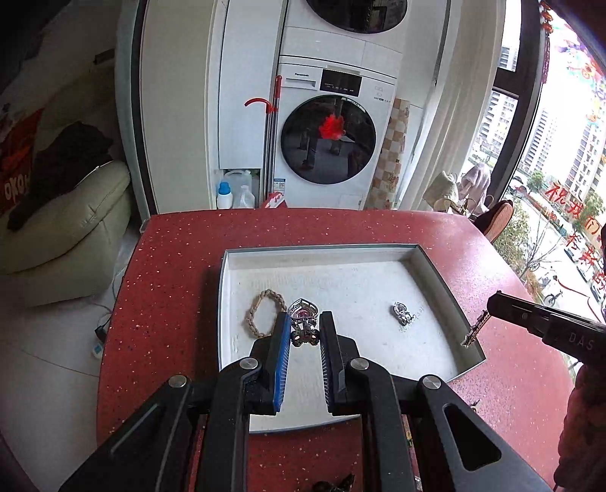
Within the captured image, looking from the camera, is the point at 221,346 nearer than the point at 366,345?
Yes

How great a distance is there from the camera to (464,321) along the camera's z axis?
0.812 feet

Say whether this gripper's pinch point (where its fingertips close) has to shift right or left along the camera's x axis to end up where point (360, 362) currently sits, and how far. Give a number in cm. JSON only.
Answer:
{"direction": "right", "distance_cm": 1.9}

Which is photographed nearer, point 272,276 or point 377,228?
point 272,276

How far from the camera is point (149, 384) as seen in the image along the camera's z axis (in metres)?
0.18

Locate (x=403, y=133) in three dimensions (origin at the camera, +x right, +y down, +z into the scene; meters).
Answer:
(0.570, -0.737, 1.133)

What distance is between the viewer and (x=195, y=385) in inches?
2.60

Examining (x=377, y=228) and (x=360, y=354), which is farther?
(x=377, y=228)

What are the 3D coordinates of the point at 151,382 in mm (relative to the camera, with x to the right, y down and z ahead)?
(-162, 129, 181)

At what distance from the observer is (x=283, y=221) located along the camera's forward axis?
401mm

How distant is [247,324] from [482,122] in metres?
1.31

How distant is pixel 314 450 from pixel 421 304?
0.23 metres

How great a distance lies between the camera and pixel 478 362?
0.682 ft

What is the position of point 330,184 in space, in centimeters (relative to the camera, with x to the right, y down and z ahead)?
(14.0, -41.7, 124.9)

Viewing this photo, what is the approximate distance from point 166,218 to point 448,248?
55.2cm

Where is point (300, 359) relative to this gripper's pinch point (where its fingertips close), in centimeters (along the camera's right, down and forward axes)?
(-0.5, 6.8, 9.6)

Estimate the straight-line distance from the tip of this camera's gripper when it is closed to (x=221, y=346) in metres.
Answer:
0.11

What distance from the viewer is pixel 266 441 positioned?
16.3 cm

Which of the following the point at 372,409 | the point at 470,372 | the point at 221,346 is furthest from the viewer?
the point at 470,372

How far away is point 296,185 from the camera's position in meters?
1.22

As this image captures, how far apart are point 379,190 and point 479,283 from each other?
1145 millimetres

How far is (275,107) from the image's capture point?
2.499 ft

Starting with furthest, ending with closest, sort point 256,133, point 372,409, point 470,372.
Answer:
point 256,133 → point 470,372 → point 372,409

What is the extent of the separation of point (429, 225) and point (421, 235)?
57mm

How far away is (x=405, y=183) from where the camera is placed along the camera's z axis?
4.430 ft

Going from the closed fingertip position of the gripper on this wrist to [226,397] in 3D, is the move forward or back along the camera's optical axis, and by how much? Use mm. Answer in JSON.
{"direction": "back", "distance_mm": 74}

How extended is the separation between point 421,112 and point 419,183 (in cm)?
52.0
